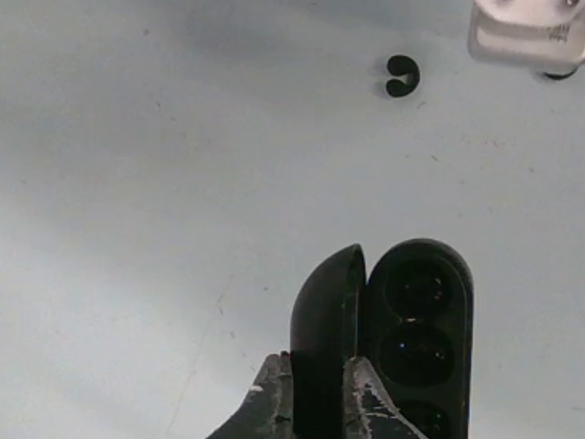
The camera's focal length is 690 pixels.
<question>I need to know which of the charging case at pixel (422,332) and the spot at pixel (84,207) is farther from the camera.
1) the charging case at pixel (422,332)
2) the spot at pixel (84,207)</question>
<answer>2)</answer>
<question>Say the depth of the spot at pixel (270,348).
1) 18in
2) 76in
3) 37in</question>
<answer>1)</answer>
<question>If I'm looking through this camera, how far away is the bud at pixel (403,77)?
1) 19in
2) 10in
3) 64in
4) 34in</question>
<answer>1)</answer>
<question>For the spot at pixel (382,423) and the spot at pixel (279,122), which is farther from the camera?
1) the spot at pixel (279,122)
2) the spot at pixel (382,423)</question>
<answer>1)</answer>
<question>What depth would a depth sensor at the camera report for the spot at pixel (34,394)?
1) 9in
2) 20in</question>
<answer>2)</answer>
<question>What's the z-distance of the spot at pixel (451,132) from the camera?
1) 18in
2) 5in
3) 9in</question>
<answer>1)</answer>
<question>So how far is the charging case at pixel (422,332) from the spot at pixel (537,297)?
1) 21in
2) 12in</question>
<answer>2)</answer>
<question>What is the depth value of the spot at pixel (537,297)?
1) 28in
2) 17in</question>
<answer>2)</answer>
